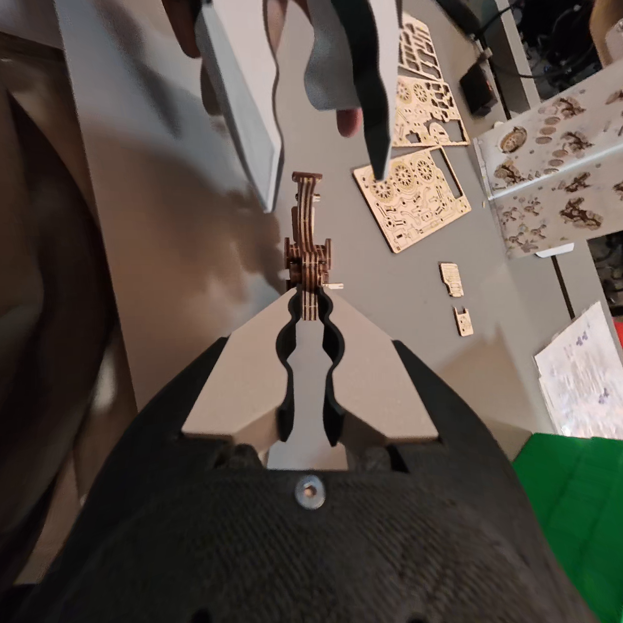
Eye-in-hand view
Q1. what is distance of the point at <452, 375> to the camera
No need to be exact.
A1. about 0.27 m

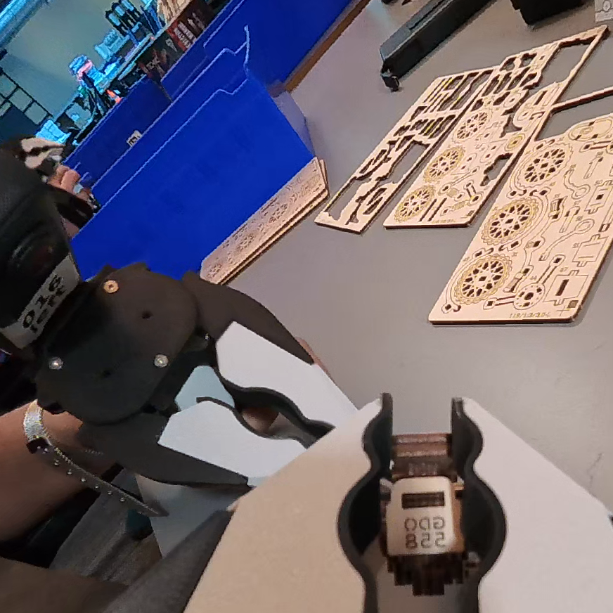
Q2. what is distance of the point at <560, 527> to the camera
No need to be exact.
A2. about 0.08 m

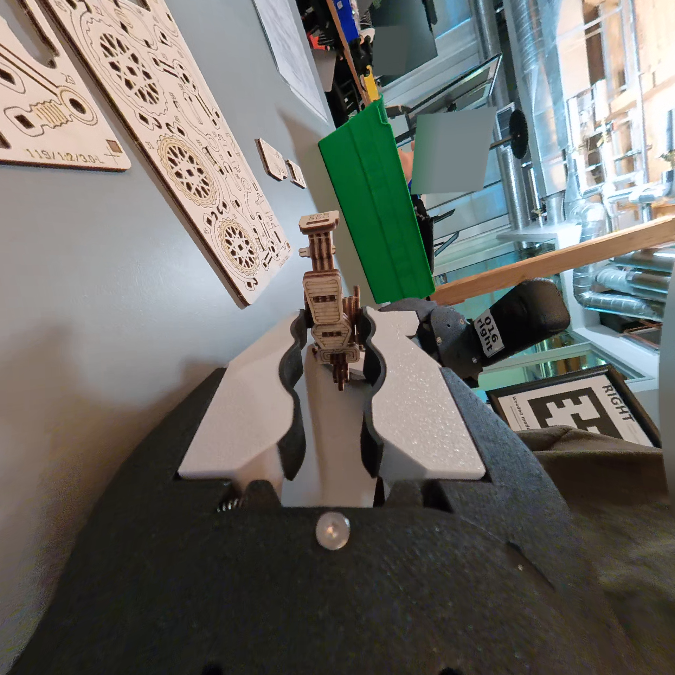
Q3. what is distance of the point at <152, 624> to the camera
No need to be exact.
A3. about 0.04 m

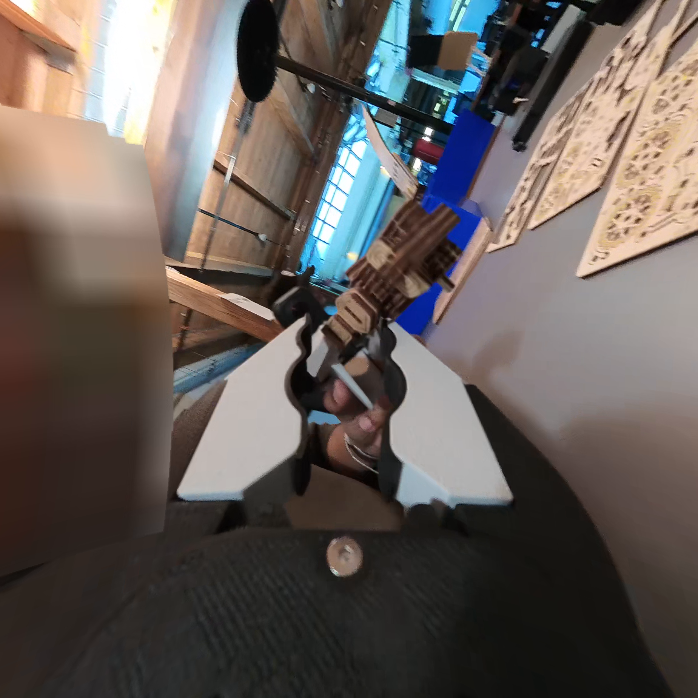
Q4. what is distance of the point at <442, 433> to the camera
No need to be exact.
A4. about 0.08 m

